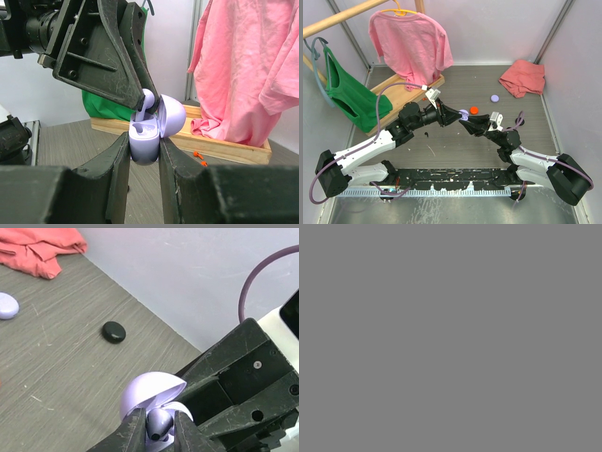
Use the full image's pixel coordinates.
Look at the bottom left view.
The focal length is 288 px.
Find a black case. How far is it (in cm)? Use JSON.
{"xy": [113, 331], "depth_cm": 56.3}
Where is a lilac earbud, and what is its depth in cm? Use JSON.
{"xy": [161, 425], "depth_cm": 14.7}
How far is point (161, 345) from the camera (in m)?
0.652
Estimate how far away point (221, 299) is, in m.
0.671
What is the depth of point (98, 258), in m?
0.729
